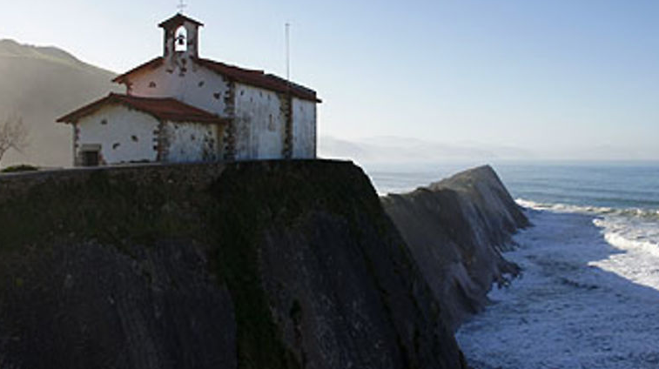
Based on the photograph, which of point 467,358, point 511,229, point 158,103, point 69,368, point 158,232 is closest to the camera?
point 69,368

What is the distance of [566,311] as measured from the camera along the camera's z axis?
3333 cm

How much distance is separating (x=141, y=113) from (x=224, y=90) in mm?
3970

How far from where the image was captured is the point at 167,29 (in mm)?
23332

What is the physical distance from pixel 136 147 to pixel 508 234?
5150 centimetres

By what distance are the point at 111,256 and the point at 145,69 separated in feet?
45.3

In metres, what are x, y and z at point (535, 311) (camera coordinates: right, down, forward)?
(13.42, 8.24, 33.65)

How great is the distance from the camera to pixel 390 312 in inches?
726

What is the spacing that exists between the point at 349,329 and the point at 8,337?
9291mm

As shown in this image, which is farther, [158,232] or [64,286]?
[158,232]

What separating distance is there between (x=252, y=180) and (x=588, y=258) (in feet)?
138

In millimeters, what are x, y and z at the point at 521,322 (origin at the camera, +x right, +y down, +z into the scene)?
(11760, 8430, 31649)

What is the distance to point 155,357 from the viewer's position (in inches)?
483

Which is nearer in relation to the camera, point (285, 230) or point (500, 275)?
point (285, 230)

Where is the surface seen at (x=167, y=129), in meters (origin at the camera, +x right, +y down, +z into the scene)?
(-5.88, -2.01, 19.24)

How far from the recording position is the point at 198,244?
582 inches

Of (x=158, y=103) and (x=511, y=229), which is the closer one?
(x=158, y=103)

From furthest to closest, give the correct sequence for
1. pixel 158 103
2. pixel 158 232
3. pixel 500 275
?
pixel 500 275, pixel 158 103, pixel 158 232

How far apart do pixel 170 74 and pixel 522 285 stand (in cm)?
3072

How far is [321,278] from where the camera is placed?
1703cm

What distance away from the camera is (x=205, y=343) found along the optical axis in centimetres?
1331

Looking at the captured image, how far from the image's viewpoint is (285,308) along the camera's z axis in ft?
50.5

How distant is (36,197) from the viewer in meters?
12.1
